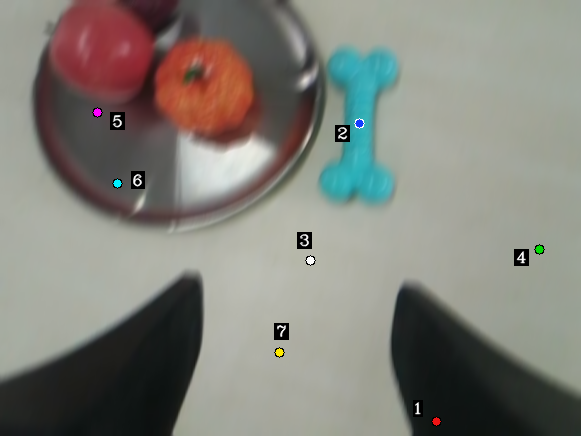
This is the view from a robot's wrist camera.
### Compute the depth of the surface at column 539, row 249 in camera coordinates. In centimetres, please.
about 35.6 cm

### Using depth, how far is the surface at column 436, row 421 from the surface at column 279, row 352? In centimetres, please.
about 28.0 cm

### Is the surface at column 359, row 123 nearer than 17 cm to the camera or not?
nope

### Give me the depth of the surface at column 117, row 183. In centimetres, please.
about 39.9 cm

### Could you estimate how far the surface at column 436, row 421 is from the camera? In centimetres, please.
about 9.0 cm

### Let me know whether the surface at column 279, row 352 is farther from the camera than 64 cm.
nope

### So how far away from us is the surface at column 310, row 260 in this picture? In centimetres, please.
about 37.1 cm

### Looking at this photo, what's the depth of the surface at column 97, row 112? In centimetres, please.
about 41.6 cm

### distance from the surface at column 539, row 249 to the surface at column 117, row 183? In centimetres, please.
about 35.7 cm

